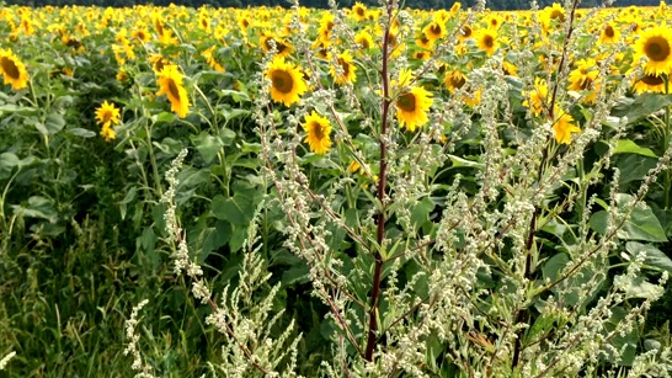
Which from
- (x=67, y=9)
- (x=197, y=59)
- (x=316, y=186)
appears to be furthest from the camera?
(x=67, y=9)

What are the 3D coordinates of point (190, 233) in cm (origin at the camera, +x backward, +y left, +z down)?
(-359, 70, 21)

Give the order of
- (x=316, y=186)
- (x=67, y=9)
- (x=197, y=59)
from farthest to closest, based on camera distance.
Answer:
1. (x=67, y=9)
2. (x=197, y=59)
3. (x=316, y=186)

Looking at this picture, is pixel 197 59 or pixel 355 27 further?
pixel 355 27

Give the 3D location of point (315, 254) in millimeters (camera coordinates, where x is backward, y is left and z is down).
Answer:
(-1578, 43, 137)

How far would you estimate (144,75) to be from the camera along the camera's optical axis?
5.49 meters

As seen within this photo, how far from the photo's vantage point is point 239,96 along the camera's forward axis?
3.82 meters

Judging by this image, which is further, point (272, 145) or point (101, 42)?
point (101, 42)

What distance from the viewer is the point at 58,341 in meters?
3.22

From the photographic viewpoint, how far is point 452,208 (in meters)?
1.65

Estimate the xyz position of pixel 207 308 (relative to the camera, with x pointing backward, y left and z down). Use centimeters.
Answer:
(-353, 60, 56)

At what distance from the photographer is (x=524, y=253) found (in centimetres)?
172

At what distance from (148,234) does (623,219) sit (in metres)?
2.53

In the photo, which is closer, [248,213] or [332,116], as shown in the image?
[332,116]

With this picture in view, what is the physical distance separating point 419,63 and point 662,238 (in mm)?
2942

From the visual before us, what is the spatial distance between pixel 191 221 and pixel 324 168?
3.26 ft

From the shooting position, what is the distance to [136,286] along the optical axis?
376cm

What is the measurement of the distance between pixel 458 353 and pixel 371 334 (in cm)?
24

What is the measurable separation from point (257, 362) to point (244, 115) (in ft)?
10.1

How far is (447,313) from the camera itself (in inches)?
63.4

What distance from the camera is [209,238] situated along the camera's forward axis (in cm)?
351

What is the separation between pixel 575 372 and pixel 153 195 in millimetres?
3165

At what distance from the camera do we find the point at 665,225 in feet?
11.3
